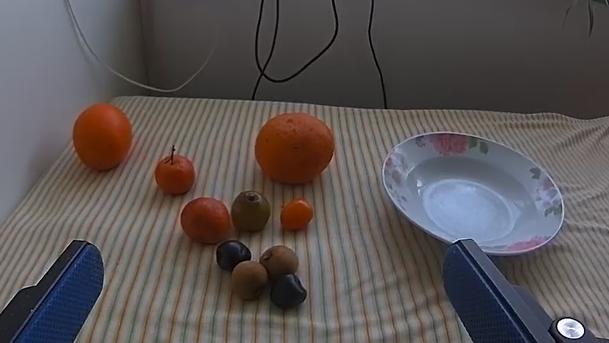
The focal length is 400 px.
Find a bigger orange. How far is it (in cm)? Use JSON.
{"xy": [294, 143], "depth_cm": 36.4}
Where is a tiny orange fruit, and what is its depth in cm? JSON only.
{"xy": [203, 218], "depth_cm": 30.1}
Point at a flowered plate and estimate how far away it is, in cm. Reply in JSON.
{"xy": [455, 185], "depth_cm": 37.0}
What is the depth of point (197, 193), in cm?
37.0
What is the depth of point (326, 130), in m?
0.38
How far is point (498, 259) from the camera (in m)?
0.28
